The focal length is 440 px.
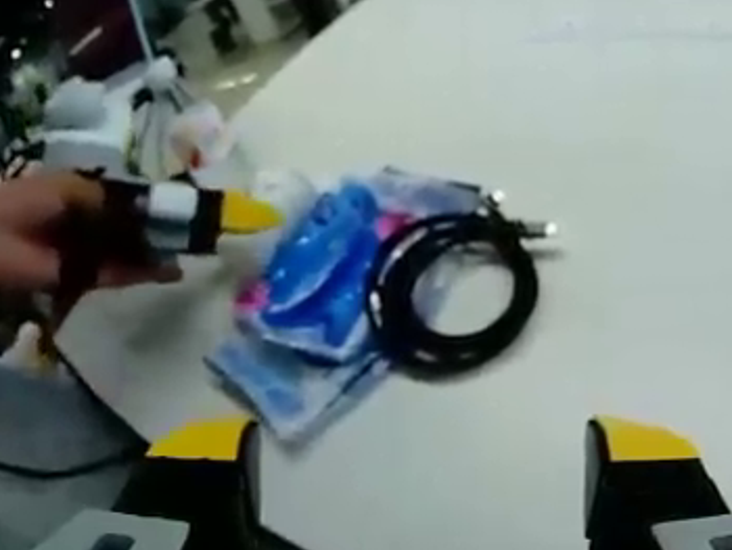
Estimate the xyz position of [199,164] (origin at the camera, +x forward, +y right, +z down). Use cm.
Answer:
(40.5, -16.5, -10.5)

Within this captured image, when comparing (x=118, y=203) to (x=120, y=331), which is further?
(x=120, y=331)

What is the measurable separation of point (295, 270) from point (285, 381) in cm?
8.1

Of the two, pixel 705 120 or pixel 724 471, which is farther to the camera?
pixel 705 120

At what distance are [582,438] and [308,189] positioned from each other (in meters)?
0.268

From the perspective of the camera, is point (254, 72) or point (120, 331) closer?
point (120, 331)

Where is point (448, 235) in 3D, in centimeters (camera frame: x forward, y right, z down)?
(28.3, 5.3, -2.6)

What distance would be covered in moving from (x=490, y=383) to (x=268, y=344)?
0.151 m

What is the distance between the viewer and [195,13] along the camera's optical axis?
3.673 meters

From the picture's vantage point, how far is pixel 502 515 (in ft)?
0.600

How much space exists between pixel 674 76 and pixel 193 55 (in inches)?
179.70

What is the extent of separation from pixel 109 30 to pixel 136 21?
0.089 metres

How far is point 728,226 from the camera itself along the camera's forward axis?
8.38 inches

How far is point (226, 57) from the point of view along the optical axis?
388.9 centimetres

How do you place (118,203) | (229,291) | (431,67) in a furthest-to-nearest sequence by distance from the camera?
1. (431,67)
2. (229,291)
3. (118,203)

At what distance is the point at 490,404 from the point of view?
0.732 feet

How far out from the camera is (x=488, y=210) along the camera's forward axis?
0.286 metres

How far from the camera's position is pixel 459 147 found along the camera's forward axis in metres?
0.374

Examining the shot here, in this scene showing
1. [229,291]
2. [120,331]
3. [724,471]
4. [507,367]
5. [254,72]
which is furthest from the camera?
[254,72]

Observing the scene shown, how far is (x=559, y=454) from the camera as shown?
19.0cm

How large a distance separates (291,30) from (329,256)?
154.02 inches

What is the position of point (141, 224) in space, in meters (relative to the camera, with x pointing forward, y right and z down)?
(0.266, -0.150, -0.030)

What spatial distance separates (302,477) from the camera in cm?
23.9
